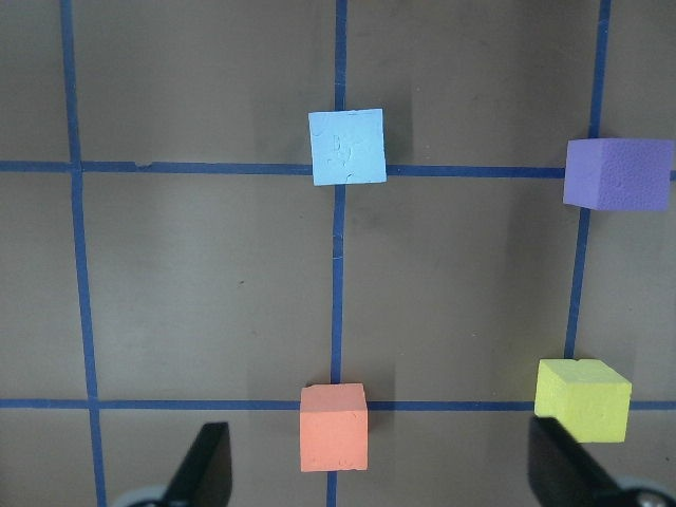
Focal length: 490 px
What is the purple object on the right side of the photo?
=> A foam-like block
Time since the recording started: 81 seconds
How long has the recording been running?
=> The recording has been running for 81 seconds.
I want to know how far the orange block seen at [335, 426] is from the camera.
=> I'd estimate 17.5 in.
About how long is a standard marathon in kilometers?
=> About 42 kilometers
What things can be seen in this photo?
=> Four colored blocks, blue lines forming a grid on a gray surface, and two dark gripper fingers at the bottom edge.
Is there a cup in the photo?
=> No, there is no cup in the photo.
